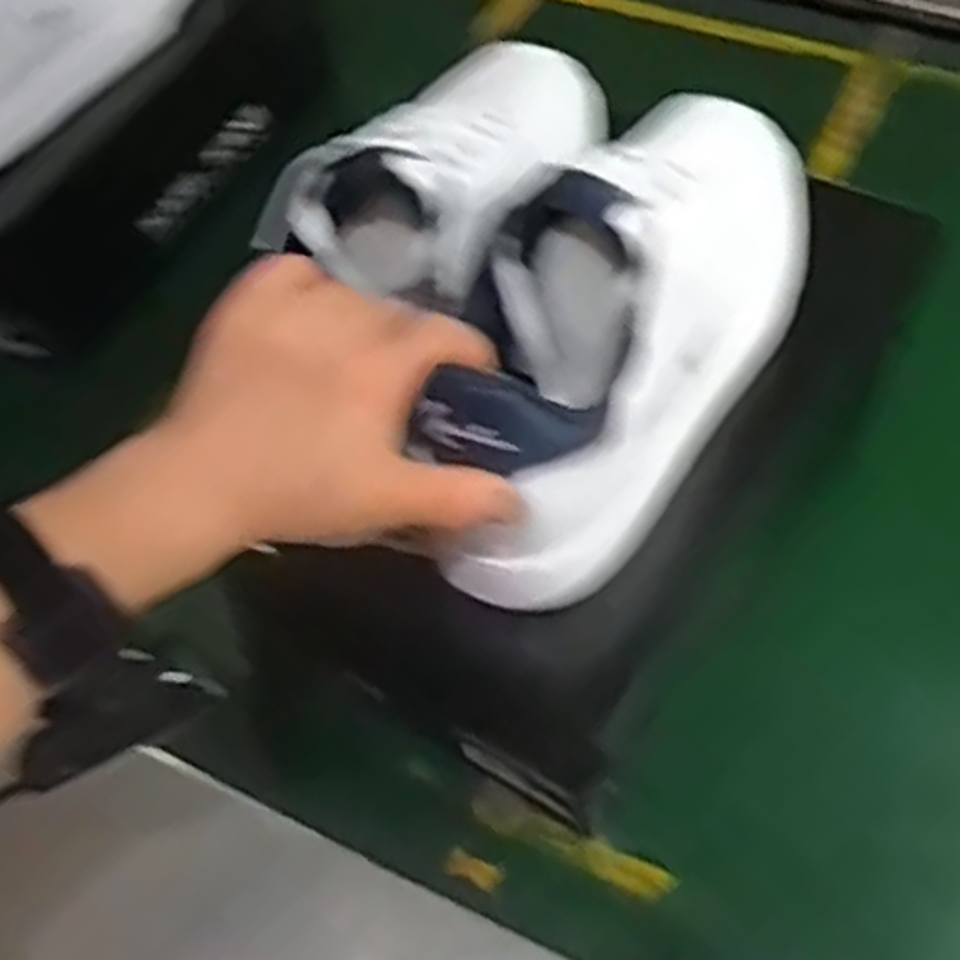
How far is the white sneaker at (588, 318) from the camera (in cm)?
50.8
